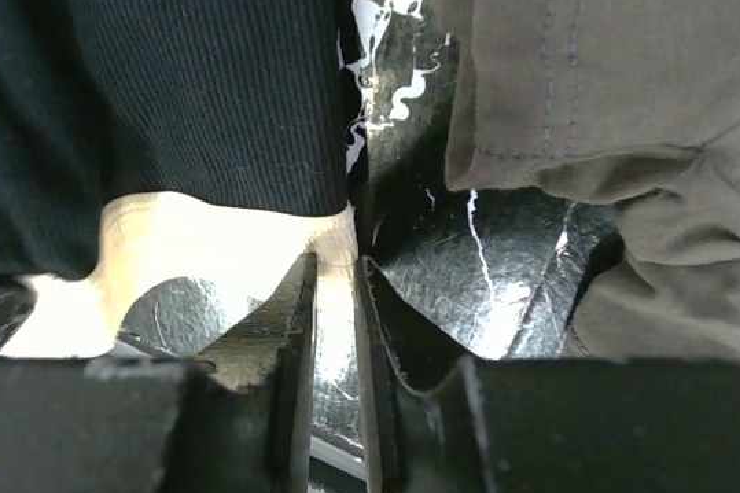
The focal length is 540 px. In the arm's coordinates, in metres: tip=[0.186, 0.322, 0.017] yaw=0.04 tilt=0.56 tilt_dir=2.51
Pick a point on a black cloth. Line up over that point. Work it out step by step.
Black cloth: pixel (132, 28)
Going straight down, the gripper lands at: (337, 266)
Error right in the image ≈ -0.043 m
Error up in the image ≈ 0.065 m
Image right, in the arm's axes = (cos(yaw), sin(yaw)) = (cos(0.04), sin(0.04)) = (0.999, 0.040)
Image up, in the arm's axes = (-sin(yaw), cos(yaw)) = (-0.040, 0.999)
Move = error right × image right + error up × image up = -0.043 × (0.999, 0.040) + 0.065 × (-0.040, 0.999) = (-0.046, 0.063) m
Target = tip + move = (0.186, 0.322) + (-0.046, 0.063) = (0.140, 0.385) m
Length of the move = √((-0.046)² + 0.063²) = 0.078 m
Lined up to begin with (within 0.02 m)? 0.078 ≥ 0.02, so no
